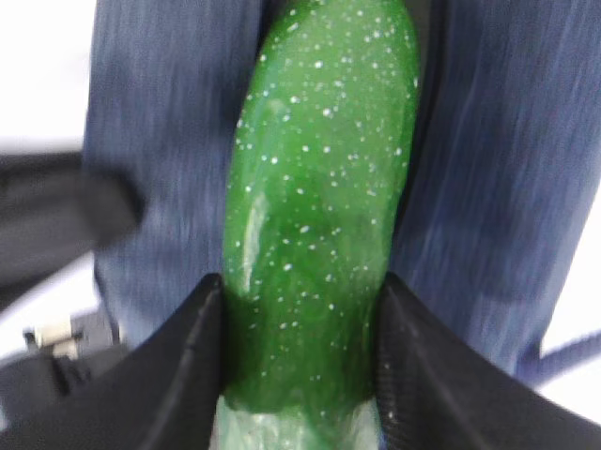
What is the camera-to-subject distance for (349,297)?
3.89 inches

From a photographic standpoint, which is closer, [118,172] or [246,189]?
[246,189]

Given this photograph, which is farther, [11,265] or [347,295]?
[11,265]

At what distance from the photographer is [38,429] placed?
59 millimetres

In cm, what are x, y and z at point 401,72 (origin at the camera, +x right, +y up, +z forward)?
(2.1, 2.9, 10.0)

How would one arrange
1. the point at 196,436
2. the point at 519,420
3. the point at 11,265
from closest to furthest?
the point at 519,420
the point at 196,436
the point at 11,265

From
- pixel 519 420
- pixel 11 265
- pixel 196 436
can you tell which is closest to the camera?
pixel 519 420

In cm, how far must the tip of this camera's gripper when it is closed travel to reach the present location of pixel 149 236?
6.9

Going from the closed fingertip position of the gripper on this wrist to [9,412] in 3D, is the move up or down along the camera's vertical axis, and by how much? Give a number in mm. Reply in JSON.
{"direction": "down", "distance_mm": 147}

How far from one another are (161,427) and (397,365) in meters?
0.047

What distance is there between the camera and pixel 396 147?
0.332 feet

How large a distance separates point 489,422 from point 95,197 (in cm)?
13.0

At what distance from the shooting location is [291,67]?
0.311ft

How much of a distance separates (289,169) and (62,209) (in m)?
0.089

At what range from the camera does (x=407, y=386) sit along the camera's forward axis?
85mm

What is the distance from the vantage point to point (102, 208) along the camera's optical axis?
0.490 ft

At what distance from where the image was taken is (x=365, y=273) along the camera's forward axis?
0.329 ft

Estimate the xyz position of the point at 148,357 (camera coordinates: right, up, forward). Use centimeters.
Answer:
(-2.6, -2.6, 7.9)

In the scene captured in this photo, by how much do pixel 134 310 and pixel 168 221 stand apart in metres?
0.041

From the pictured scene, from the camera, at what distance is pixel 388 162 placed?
100 millimetres

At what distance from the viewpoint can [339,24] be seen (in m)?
0.095

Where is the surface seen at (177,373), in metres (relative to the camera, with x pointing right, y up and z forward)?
(-0.020, -0.027, 0.075)

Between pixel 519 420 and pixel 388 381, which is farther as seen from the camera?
pixel 388 381

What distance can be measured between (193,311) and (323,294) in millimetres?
27

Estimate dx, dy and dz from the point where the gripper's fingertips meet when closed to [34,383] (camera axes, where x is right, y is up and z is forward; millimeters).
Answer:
(-237, -131, 290)

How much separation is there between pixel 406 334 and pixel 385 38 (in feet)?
0.198

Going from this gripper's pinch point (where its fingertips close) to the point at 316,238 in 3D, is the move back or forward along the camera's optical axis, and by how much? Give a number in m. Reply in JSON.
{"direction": "back", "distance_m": 0.027}
